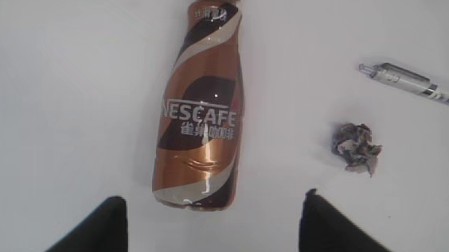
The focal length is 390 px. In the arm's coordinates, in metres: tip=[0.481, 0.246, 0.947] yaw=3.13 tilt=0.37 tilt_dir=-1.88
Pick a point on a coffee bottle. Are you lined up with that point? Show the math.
Coffee bottle: at (200, 131)
Where the gripper would land: (188, 167)
Gap right in the picture ≈ 0.008 m
Gap up in the picture ≈ 0.023 m
Picture right, in the arm's axes = (cos(yaw), sin(yaw)) = (cos(3.13), sin(3.13)) = (-1.000, 0.012)
Picture up, in the arm's axes = (-sin(yaw), cos(yaw)) = (-0.012, -1.000)
Move = gap right * picture right + gap up * picture up = 0.008 * (-1.000, 0.012) + 0.023 * (-0.012, -1.000) = (-0.008, -0.023) m
Goal = tip + move = (0.481, 0.246) + (-0.008, -0.023) = (0.473, 0.223) m
Length of the move = sqrt((-0.008)^2 + (-0.023)^2) = 0.024 m
Lined up (within 0.02 m)? 0.024 >= 0.02, so no
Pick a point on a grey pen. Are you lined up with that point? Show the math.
Grey pen: at (389, 74)
Where the gripper would land: (188, 167)
Gap right in the picture ≈ 0.160 m
Gap up in the picture ≈ 0.066 m
Picture right, in the arm's axes = (cos(yaw), sin(yaw)) = (cos(3.13), sin(3.13)) = (-1.000, 0.012)
Picture up, in the arm's axes = (-sin(yaw), cos(yaw)) = (-0.012, -1.000)
Move = gap right * picture right + gap up * picture up = 0.160 * (-1.000, 0.012) + 0.066 * (-0.012, -1.000) = (-0.161, -0.064) m
Goal = tip + move = (0.481, 0.246) + (-0.161, -0.064) = (0.320, 0.182) m
Length of the move = sqrt((-0.161)^2 + (-0.064)^2) = 0.173 m
Lined up (within 0.02 m)? 0.173 >= 0.02, so no
